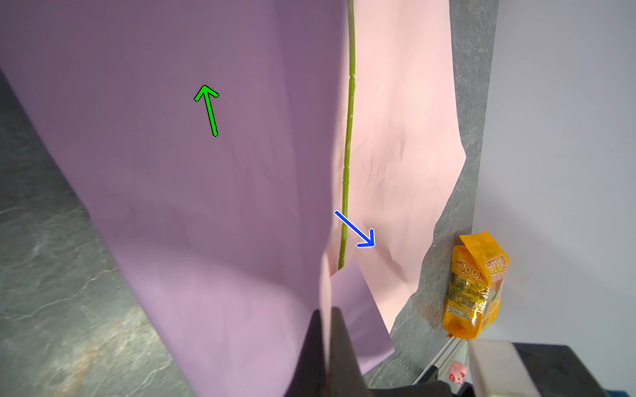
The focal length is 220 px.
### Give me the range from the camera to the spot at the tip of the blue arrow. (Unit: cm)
~26.0 cm

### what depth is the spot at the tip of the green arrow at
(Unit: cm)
~13.1 cm

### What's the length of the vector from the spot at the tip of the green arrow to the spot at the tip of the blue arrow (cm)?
~21.3 cm

